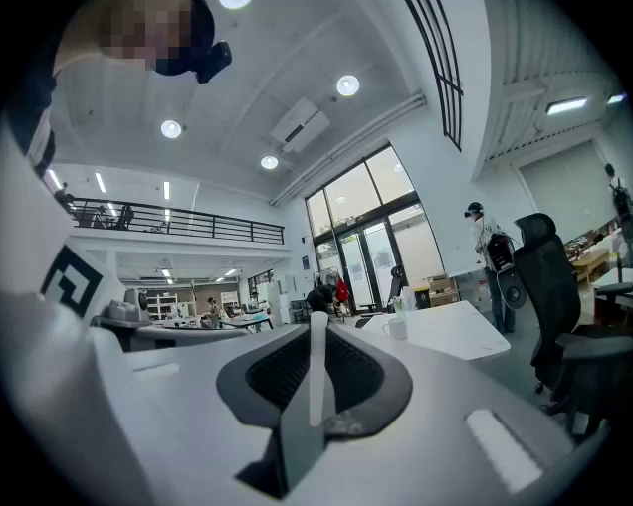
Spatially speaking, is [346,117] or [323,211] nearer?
[346,117]

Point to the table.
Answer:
[451, 335]

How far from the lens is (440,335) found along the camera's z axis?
497mm

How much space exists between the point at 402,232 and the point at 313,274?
2.88 meters

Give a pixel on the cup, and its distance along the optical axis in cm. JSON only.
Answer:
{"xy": [395, 326], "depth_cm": 66.0}

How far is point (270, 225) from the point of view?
5368mm

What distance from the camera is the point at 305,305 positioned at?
15.377 ft

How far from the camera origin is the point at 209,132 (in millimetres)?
3248

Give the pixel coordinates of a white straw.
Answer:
(316, 372)

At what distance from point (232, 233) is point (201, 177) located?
2.16 m

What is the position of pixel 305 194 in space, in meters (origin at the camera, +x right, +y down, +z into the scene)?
(-0.430, -2.194, 5.385)

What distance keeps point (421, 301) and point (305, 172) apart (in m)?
4.82

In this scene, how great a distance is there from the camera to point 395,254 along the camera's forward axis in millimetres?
3410

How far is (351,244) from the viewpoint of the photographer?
4268mm

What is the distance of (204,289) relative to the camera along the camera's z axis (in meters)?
6.55

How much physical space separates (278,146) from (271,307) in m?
5.70

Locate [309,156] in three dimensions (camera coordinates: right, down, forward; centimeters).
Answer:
(-26.3, -331.4, 463.3)

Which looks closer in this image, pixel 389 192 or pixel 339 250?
pixel 389 192

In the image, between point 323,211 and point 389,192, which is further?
point 323,211

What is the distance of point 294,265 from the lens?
17.616 ft
